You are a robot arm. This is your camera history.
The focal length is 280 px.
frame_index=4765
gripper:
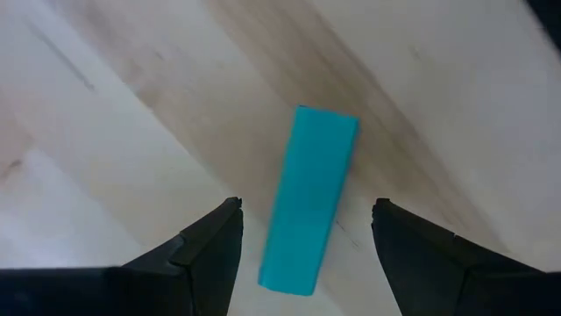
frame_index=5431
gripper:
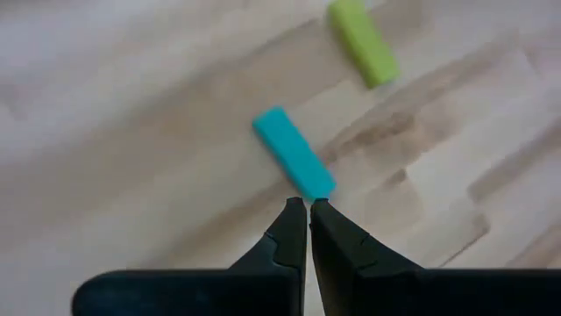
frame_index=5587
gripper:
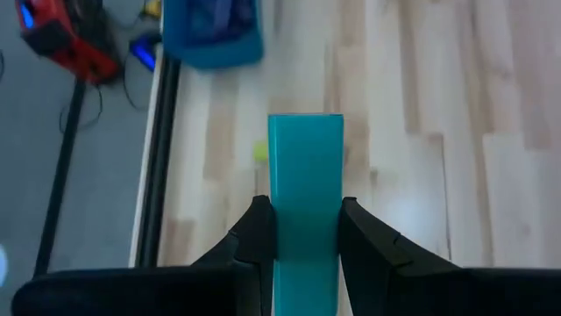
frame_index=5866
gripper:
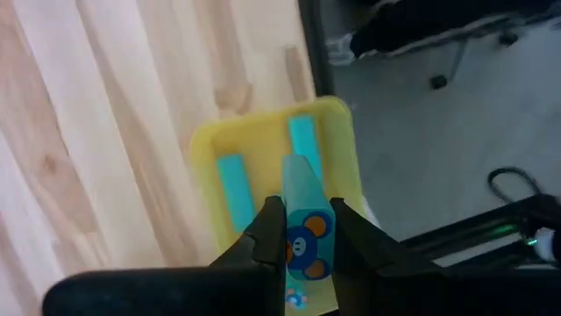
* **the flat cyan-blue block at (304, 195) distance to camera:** 3.8 in
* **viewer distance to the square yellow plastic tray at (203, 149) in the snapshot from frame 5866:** 10.8 in
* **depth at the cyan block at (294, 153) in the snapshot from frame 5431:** 8.3 in
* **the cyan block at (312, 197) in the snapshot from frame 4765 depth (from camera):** 4.3 in
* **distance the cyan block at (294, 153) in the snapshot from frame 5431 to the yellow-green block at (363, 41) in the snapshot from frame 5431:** 4.3 in
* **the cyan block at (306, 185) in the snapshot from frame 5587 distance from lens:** 3.7 in
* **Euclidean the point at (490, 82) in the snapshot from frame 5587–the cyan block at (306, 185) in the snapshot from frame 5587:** 14.5 in
